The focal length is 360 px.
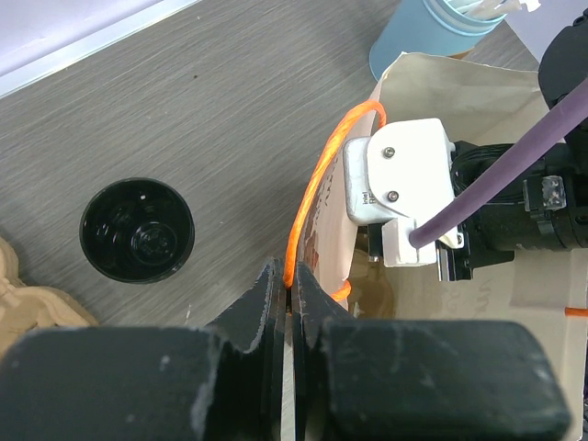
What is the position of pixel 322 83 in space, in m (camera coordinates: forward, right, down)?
(0.501, 0.038, -0.194)

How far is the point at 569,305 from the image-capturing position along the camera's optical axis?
20.9cm

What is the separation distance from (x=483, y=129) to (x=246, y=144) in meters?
0.277

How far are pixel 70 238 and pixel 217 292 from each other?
0.173m

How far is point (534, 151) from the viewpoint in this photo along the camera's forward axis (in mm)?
96

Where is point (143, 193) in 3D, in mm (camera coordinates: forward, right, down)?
(326, -137, -26)

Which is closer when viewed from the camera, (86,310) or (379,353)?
(379,353)

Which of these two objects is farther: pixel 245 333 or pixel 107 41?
pixel 107 41

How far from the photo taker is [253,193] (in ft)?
1.478

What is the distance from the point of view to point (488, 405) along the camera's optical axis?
0.030 metres

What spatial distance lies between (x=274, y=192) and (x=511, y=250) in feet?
0.972

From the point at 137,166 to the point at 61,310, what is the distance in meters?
0.180

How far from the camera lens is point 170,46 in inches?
18.35

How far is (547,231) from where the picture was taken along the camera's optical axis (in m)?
0.179

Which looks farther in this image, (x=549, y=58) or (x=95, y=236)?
(x=95, y=236)

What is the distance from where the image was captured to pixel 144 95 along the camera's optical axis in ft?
1.464

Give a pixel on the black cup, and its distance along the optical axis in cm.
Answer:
[137, 230], 37.7 cm

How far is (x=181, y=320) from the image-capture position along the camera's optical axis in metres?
0.405
